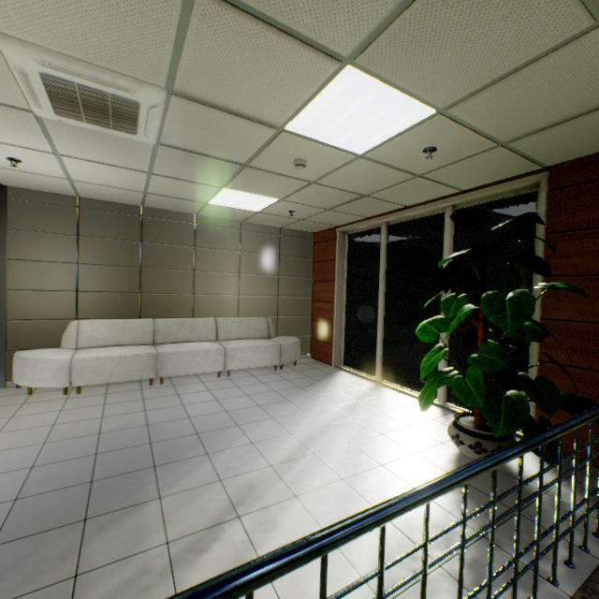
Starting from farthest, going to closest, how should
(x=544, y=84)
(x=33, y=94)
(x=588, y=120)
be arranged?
1. (x=588, y=120)
2. (x=33, y=94)
3. (x=544, y=84)

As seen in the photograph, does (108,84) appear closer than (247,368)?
Yes

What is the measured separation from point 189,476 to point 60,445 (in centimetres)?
164

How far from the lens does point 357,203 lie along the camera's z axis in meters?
5.18

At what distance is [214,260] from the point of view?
6.58m

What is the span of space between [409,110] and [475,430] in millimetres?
3130

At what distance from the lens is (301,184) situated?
4363 millimetres

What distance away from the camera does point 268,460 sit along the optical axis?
3.05 metres

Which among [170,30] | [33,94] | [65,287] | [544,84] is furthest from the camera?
[65,287]

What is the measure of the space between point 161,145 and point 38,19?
1526mm

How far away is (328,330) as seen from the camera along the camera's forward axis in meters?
7.27

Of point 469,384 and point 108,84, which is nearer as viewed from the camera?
point 108,84

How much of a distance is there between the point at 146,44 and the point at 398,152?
8.07ft

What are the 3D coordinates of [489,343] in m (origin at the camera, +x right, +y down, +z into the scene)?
(1.81, 0.43, 2.87)

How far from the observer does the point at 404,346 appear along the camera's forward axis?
18.0 feet

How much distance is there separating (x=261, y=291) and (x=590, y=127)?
5846mm

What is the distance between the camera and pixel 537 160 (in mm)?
3359

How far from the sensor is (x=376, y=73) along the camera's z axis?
6.94 feet

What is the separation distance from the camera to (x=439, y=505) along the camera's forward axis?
248 centimetres

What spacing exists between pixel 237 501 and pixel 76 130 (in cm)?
384

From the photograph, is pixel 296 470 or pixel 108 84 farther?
pixel 296 470

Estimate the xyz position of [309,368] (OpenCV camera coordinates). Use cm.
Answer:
(22, 157, 683)

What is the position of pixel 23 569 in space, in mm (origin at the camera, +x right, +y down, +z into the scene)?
(-1667, 1633, 1812)
